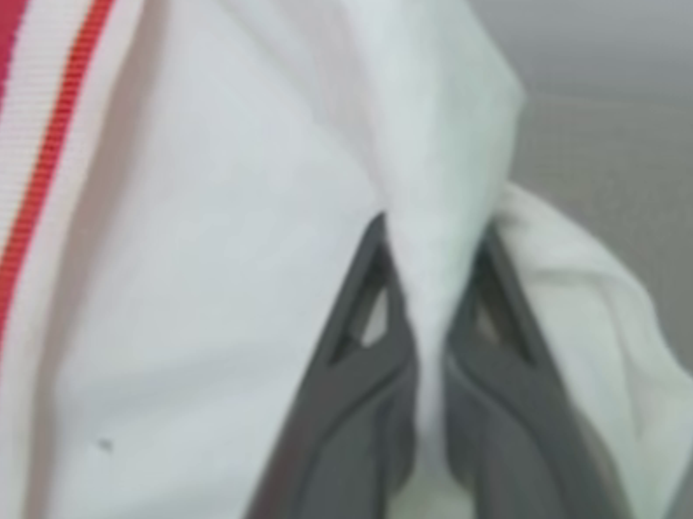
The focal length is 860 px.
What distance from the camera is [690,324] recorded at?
33.0cm

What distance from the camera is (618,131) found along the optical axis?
1.271 ft

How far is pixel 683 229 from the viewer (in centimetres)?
35.4

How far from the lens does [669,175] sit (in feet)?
1.219
